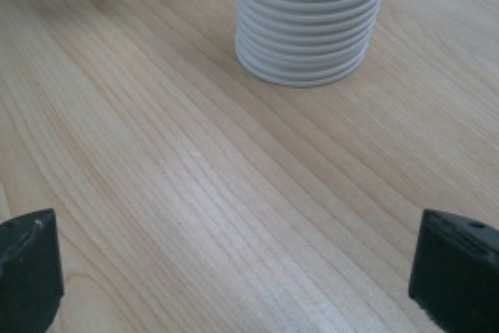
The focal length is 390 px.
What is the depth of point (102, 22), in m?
0.259
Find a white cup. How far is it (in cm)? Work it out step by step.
Position in the image: (306, 24)
Edge pixels: (237, 36), (369, 36)
Apparent span = 369 - 237 = 132 px
Physical span: about 6.6 cm
Distance from the camera = focal length * physical span / apparent span = 390 * 6.6 / 132 = 19.5 cm
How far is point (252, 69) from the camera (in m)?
0.213
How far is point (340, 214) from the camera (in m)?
0.163
